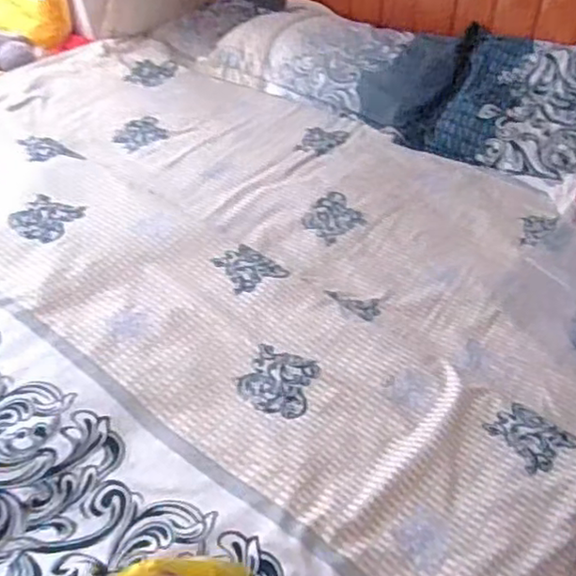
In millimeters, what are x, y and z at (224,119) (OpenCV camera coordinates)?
(-157, -473, 1818)

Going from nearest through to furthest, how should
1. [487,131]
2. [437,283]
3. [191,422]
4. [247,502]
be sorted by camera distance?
[247,502]
[191,422]
[437,283]
[487,131]

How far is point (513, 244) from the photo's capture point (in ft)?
4.462

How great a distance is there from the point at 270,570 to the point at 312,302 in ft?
1.642

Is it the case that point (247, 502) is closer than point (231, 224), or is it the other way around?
point (247, 502)

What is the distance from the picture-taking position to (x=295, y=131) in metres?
1.718

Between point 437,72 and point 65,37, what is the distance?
3.983 feet

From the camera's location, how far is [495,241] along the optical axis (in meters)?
1.374

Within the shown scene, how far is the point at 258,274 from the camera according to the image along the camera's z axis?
1.240 meters

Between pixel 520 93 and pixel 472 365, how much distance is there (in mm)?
920

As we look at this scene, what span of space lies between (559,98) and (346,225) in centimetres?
73.1

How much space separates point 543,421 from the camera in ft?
3.126

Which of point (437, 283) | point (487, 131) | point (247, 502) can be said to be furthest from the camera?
point (487, 131)

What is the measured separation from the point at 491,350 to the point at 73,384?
0.724 m

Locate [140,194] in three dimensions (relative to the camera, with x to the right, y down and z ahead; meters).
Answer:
(-0.306, -0.205, 1.461)

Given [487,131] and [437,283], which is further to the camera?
[487,131]

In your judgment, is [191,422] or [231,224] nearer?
[191,422]

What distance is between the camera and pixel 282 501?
88.9 cm

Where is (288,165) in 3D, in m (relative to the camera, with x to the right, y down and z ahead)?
(0.020, -0.304, 1.576)

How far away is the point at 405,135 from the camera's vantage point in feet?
5.461

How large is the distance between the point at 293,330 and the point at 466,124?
33.13 inches

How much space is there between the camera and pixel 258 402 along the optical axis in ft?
3.355

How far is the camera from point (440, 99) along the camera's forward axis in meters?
1.680
